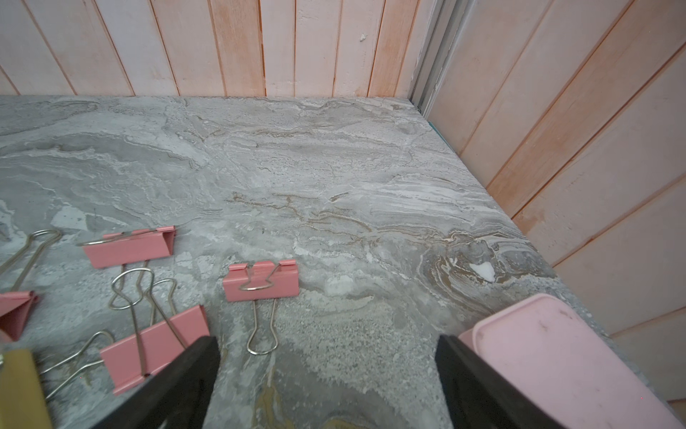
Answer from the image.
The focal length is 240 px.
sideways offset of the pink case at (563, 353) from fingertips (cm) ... right: 14.3
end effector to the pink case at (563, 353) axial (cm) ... 3.3
